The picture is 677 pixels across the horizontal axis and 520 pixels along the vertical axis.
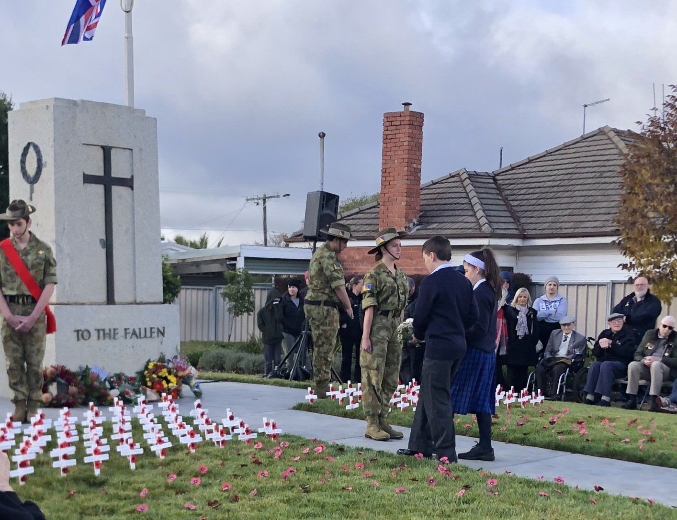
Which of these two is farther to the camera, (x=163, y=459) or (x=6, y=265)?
(x=6, y=265)

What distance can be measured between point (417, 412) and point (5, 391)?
5491 mm

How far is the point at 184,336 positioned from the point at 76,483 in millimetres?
19997

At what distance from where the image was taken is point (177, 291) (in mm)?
24402

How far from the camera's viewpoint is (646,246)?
1465cm

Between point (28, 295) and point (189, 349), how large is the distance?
1252cm

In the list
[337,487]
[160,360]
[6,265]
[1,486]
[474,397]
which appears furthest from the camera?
[160,360]

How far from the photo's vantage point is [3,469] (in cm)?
307

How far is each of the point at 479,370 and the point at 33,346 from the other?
454cm

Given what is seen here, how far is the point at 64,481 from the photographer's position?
6.67m

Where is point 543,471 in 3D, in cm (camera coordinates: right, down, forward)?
(167, 173, 748)

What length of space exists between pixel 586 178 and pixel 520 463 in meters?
17.0

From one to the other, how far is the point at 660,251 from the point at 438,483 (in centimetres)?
918

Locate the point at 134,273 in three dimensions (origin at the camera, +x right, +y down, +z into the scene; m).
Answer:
(-2.57, 0.18, 11.46)

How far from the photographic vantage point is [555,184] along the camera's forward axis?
2402cm

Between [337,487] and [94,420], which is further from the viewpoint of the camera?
[94,420]

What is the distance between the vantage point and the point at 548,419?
10318mm

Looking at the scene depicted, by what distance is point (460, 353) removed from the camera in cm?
757

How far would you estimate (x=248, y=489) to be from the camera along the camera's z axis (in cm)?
646

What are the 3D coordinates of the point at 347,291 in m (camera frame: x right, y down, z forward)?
(0.16, 0.53, 15.68)

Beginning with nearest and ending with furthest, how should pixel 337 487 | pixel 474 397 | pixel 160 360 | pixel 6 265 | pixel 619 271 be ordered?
pixel 337 487
pixel 474 397
pixel 6 265
pixel 160 360
pixel 619 271

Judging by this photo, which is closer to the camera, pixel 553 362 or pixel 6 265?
pixel 6 265

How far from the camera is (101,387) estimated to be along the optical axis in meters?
10.4
